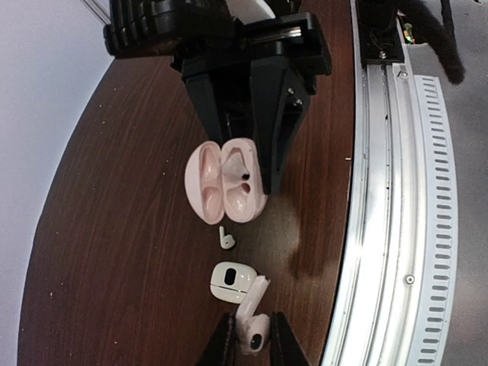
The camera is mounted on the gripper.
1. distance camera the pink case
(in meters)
0.148
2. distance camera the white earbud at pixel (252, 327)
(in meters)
0.082
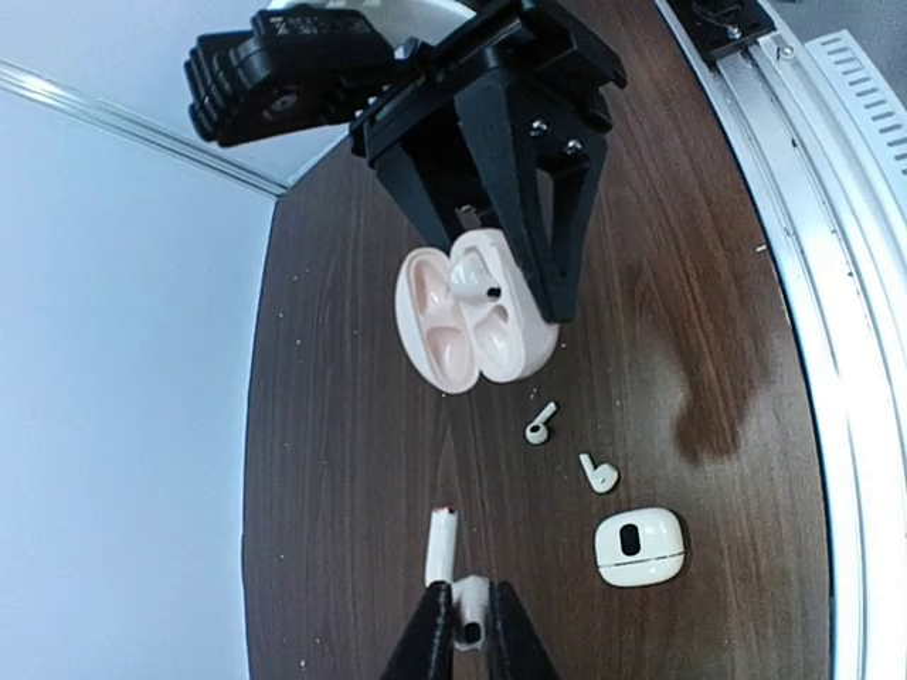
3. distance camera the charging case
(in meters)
0.156
